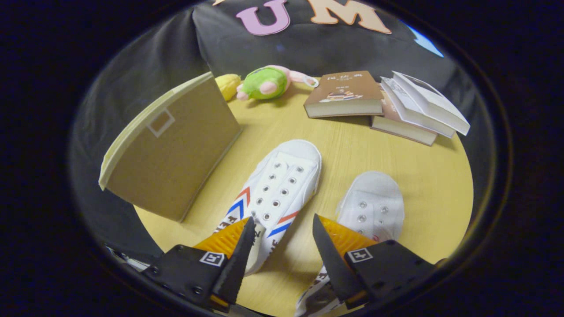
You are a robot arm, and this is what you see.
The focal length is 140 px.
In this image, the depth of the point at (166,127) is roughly 150 millimetres.
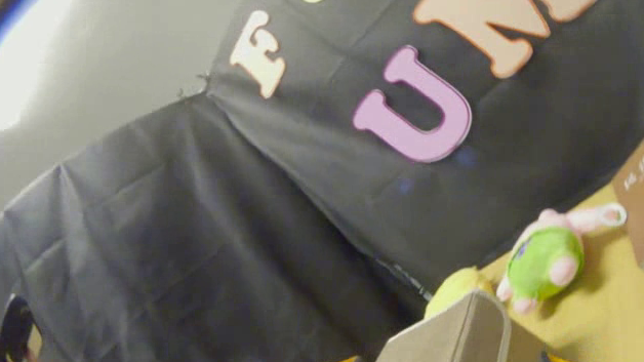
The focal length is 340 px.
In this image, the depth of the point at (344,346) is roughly 870 millimetres.
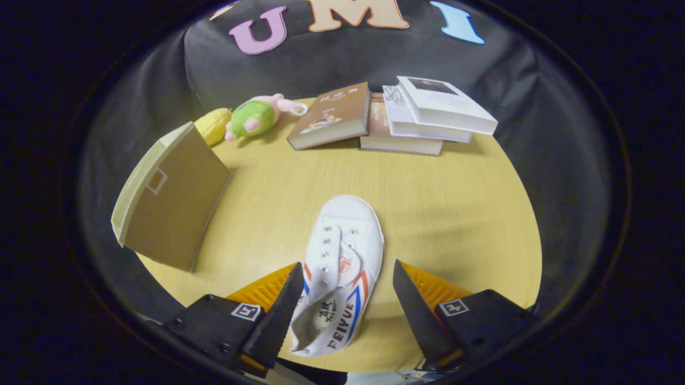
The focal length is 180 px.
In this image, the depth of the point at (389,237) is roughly 243 millimetres.
